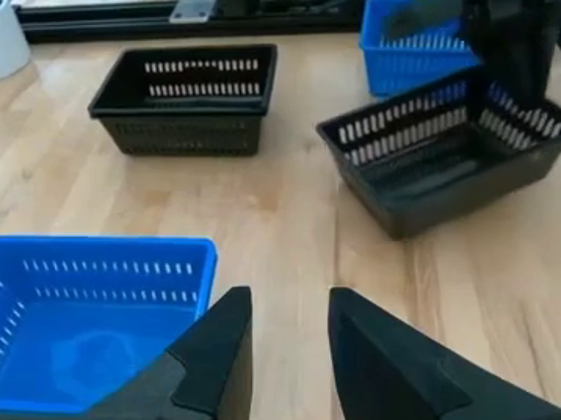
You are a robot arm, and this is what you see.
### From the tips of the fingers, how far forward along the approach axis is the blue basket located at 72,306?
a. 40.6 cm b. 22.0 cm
b

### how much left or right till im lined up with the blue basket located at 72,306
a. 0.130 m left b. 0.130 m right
a

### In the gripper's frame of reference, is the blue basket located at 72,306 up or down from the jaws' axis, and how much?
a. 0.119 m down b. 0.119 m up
a

